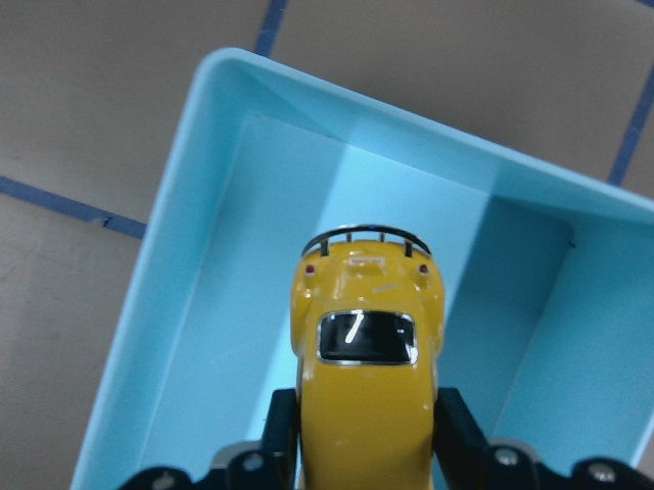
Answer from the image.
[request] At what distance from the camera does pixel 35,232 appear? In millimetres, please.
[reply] approx. 285 millimetres
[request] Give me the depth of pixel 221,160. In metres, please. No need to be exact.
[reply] approx. 0.26 metres
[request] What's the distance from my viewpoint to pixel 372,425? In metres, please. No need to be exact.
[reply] approx. 0.13 metres
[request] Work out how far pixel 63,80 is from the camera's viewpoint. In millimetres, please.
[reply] approx. 274 millimetres
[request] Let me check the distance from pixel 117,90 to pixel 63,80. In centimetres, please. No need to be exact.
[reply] approx. 3 centimetres
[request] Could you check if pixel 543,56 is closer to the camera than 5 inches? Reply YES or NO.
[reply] NO
